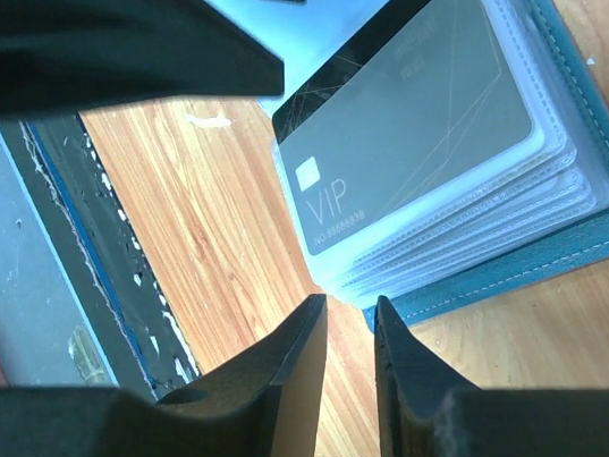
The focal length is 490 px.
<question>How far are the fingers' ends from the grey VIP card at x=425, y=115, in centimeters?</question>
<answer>Close to 6.1 centimeters.</answer>
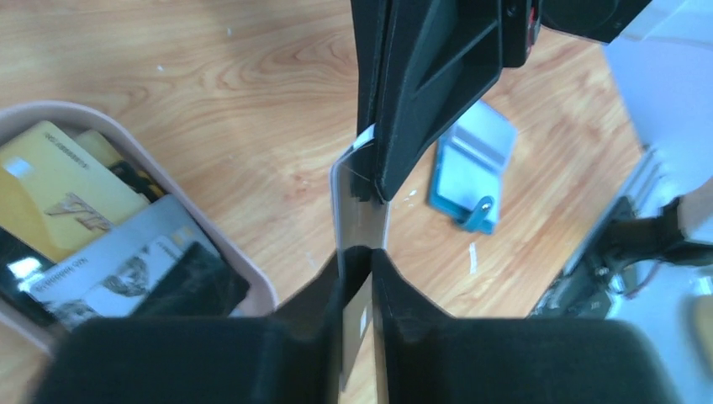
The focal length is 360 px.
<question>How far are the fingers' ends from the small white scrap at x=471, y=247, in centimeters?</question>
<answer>Close to 28.9 centimeters.</answer>
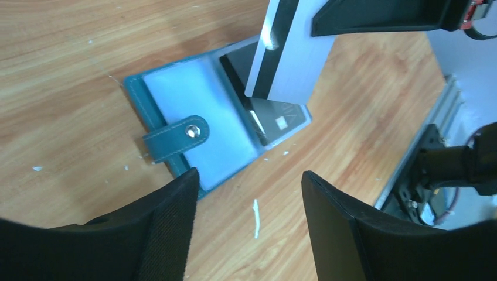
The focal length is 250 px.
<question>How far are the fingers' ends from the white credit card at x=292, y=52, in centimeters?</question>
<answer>Close to 9.2 centimeters.</answer>
